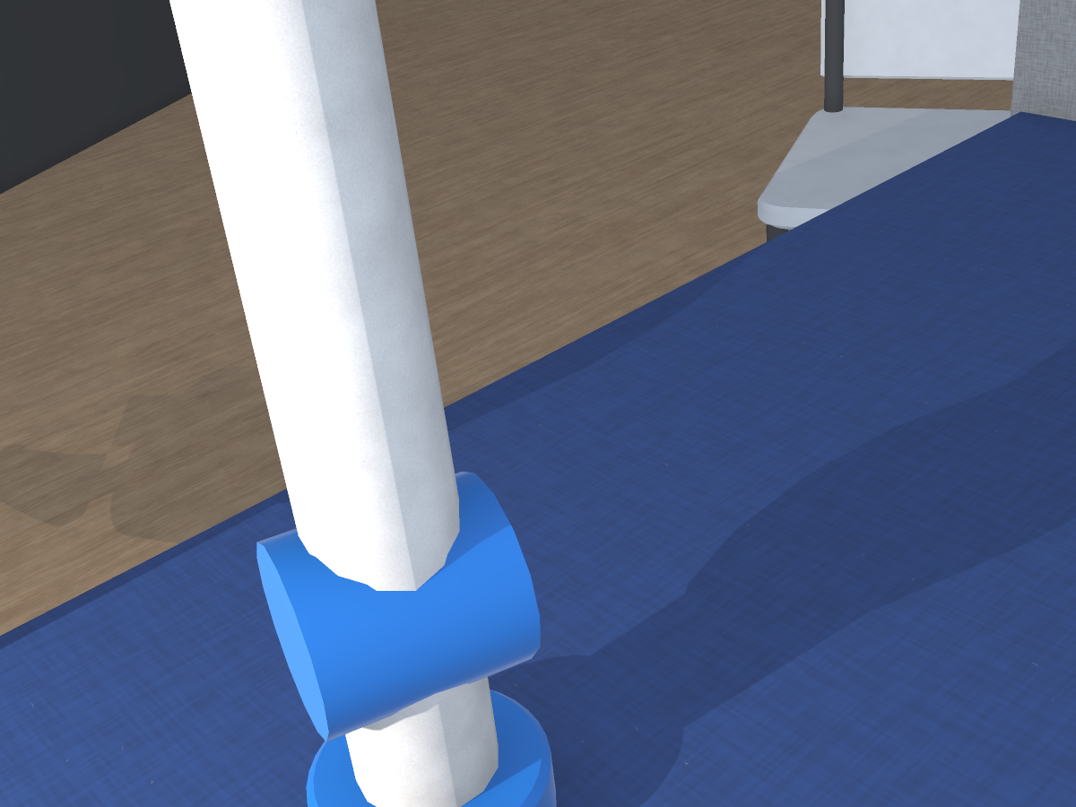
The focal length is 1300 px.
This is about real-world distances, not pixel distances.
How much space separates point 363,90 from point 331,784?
32.7 cm

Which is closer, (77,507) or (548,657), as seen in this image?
(548,657)

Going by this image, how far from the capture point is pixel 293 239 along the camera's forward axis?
446 millimetres

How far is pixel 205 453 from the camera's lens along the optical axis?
85.88 inches

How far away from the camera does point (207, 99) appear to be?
432 mm

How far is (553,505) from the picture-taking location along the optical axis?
840 mm

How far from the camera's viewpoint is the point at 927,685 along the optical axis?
66.6 centimetres

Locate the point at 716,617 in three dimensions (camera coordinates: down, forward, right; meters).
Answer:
(0.120, 0.728, 0.100)

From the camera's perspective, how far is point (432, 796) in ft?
1.88

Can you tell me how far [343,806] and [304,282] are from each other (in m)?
0.26

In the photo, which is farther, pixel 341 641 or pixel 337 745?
pixel 337 745

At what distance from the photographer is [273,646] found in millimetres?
745

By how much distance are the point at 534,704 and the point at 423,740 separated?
13.6cm

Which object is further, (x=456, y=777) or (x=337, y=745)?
(x=337, y=745)

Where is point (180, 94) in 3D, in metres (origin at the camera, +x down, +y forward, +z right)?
(-0.980, 4.121, -1.133)

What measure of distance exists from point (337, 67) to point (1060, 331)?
0.71m

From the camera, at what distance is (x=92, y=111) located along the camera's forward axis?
376.6 centimetres

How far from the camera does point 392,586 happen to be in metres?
0.52

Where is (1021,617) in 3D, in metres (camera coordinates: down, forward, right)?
(0.116, 0.703, 0.262)

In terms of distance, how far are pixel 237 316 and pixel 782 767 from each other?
217.4 cm

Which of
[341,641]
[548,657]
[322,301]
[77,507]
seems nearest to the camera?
[322,301]

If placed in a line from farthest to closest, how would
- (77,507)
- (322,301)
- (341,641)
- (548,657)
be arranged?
(77,507) > (548,657) > (341,641) > (322,301)

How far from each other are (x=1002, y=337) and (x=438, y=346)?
156.2 cm
